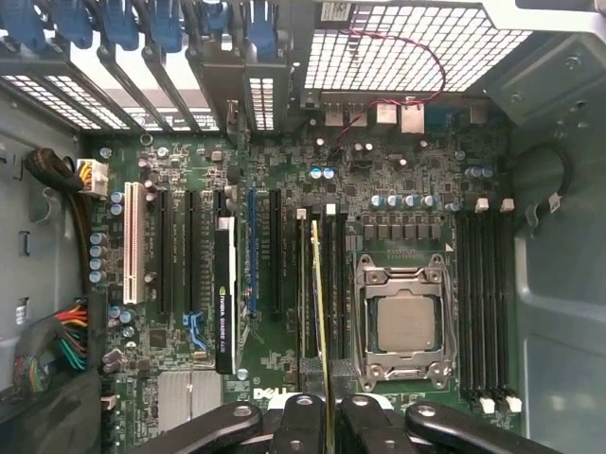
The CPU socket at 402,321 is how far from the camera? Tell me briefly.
Close to 27.9 cm.

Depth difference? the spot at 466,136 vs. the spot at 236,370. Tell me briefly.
Estimated 8.2 cm.

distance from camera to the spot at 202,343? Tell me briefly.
I'd say 26.3 cm.

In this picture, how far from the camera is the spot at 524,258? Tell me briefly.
It's about 29.1 cm away.

